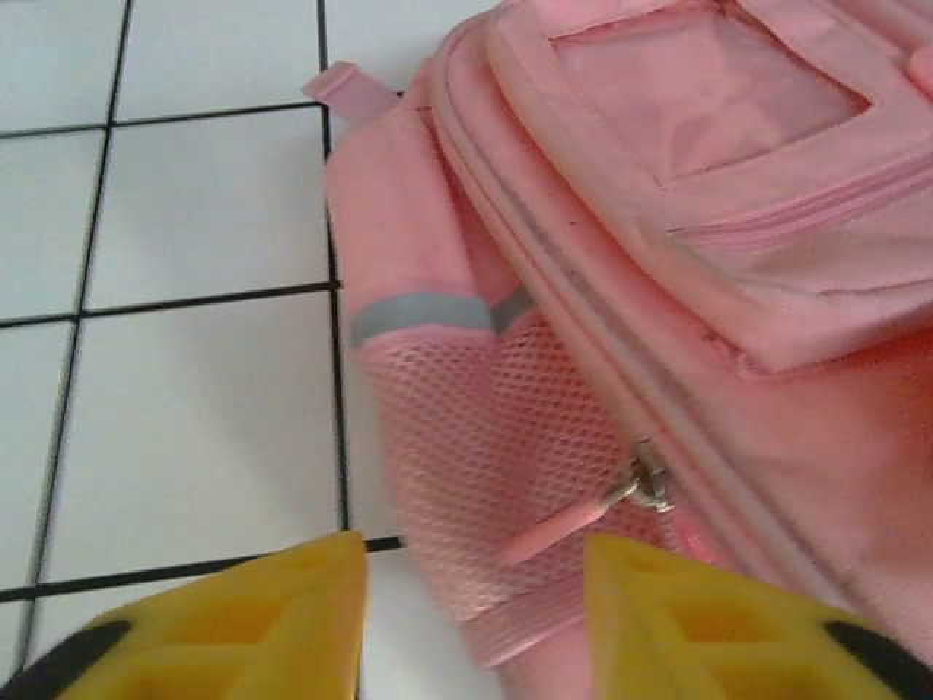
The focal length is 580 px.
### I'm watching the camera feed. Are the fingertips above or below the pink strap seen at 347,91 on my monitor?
below

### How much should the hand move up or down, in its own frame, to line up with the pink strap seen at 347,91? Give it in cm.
6.3 centimeters up

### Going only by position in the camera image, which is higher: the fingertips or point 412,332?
point 412,332

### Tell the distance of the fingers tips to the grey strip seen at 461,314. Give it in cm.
about 9.0 centimeters

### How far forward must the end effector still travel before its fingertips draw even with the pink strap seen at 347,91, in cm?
about 23.0 centimeters

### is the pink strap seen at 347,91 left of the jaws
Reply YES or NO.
YES

